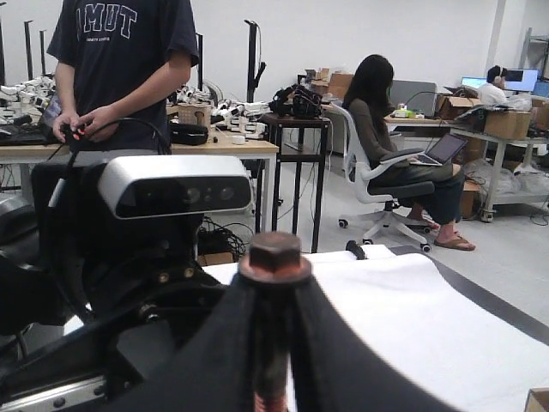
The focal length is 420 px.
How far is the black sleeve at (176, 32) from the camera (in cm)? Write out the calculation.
Physical size ≈ 9.8 cm
Edges: (162, 34), (195, 31)
Apparent size = √((195 - 162)² + (34 - 31)²) = 33 px
Distance = focal length · physical size / apparent size = 420 · 9.8 / 33 = 124.7 cm
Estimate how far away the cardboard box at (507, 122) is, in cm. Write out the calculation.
Physical size ≈ 21.5 cm
Edges: (507, 112), (507, 139)
Apparent size = 139 - 112 = 27 px
Distance = focal length · physical size / apparent size = 420 · 21.5 / 27 = 334.4 cm
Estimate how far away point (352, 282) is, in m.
0.719
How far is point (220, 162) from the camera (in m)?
0.220
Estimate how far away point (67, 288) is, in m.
0.241
